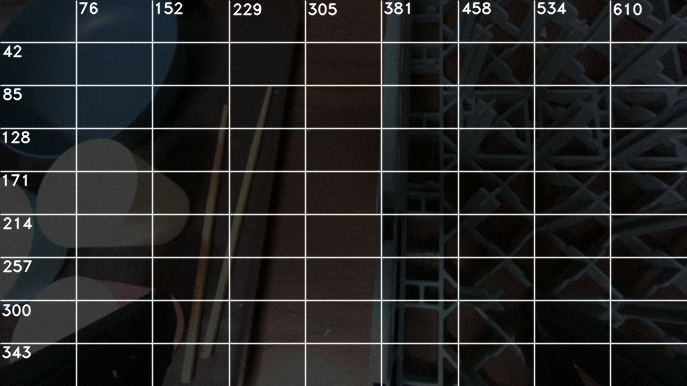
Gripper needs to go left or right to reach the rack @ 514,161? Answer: Right.
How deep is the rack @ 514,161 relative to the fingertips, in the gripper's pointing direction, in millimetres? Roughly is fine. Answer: 180 mm more.
